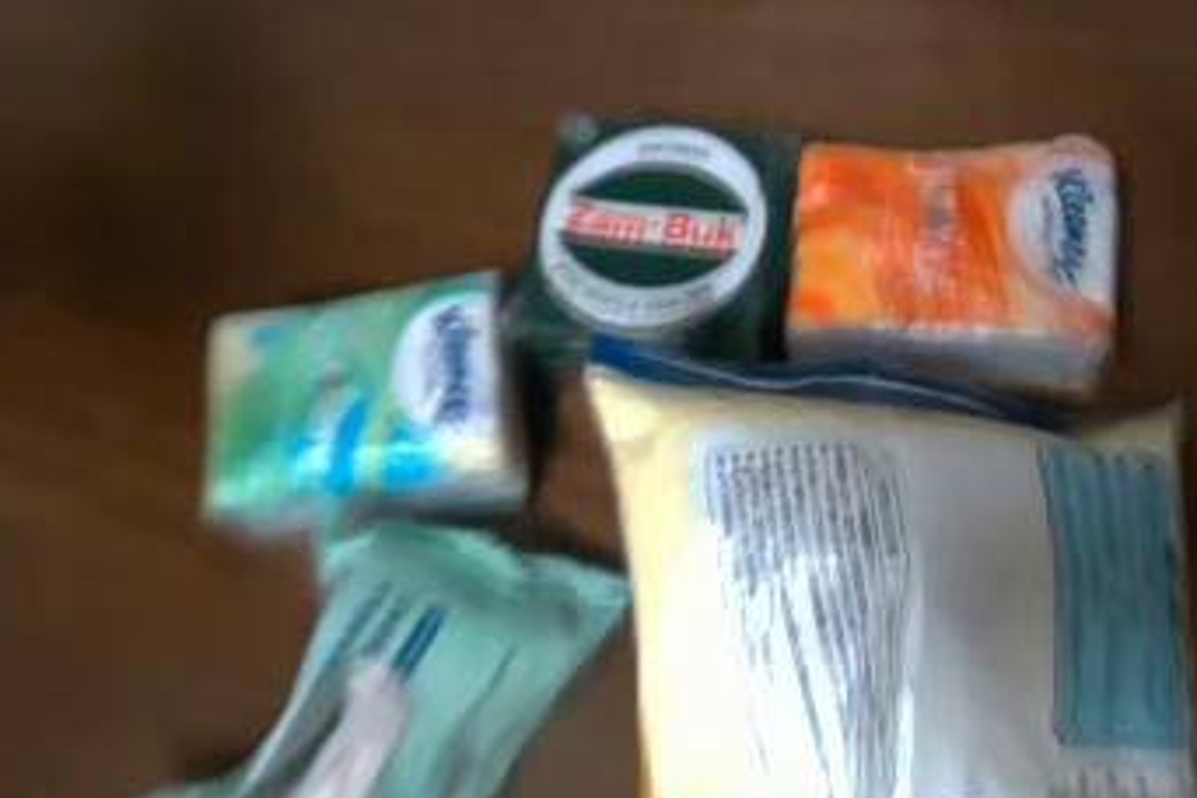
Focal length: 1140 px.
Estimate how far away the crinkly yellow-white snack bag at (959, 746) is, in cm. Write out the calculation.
True size ≈ 10.6 cm
Endpoints: (642, 753), (1194, 742)
Size in the image = √((1194 - 642)² + (753 - 742)²) = 552 px
Distance from the camera = focal length × true size / size in the image = 1140 × 10.6 / 552 = 21.9 cm
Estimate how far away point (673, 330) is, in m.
0.27
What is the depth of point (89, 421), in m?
0.31
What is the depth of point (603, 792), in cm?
26.0
